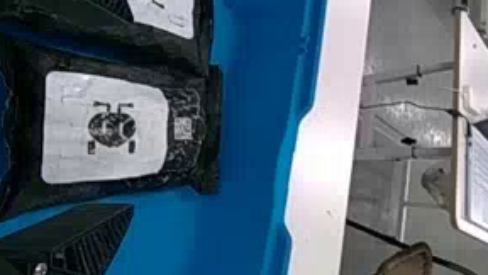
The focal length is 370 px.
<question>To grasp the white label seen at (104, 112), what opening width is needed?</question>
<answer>Approximately 2.6 inches.</answer>
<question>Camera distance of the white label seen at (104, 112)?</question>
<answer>It's about 7.7 inches away.</answer>
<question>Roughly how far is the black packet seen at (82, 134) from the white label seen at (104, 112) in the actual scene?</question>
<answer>Roughly 0.6 inches in a straight line.</answer>
